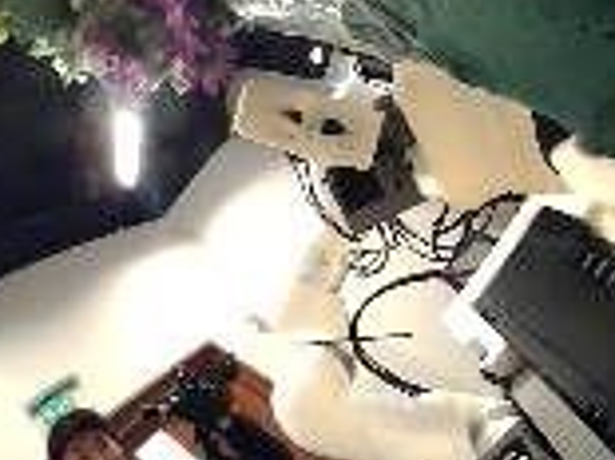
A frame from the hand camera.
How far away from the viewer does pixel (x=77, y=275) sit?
2.05 m

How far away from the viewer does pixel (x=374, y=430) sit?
0.31 m

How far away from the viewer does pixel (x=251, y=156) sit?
3.13 m

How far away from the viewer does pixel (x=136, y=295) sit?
2.07 m

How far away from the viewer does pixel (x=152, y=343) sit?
1.77 m

